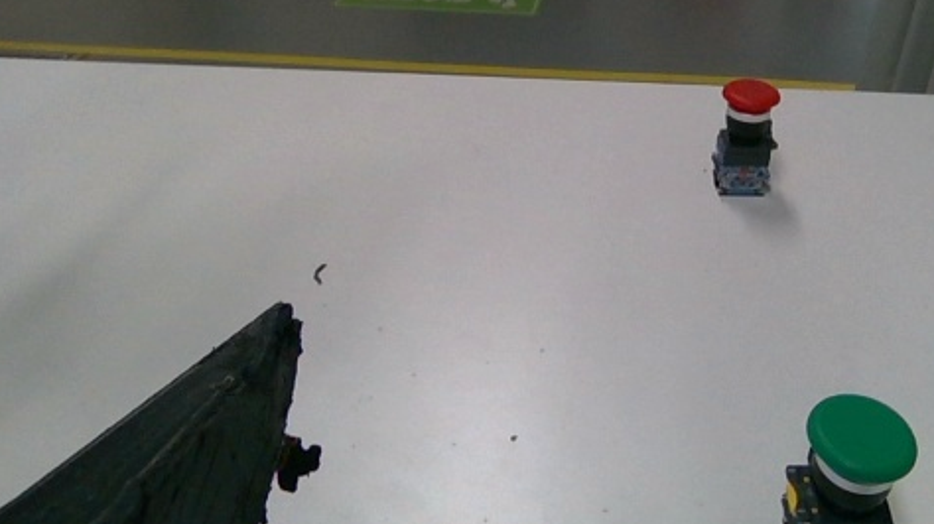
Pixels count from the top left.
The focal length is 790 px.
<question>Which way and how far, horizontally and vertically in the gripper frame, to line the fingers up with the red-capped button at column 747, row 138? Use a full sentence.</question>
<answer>In the tool frame, pointing the fingers straight at the red-capped button at column 747, row 138 calls for a shift of 12.0 cm to the right and 18.1 cm down.</answer>
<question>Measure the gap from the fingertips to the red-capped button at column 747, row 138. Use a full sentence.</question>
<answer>The straight-line distance between the gripper tips and the red-capped button at column 747, row 138 is 43.3 cm.</answer>
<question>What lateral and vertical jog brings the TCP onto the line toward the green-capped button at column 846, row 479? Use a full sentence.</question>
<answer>Aiming the tool tip at the green-capped button at column 846, row 479 without moving forward requires 9.3 cm to the right and 16.2 cm down.</answer>
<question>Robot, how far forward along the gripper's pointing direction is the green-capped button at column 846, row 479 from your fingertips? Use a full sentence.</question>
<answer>Ignoring sideways offset, the green-capped button at column 846, row 479 is ahead of the fingertips along the gripper's axis by 10.0 cm.</answer>
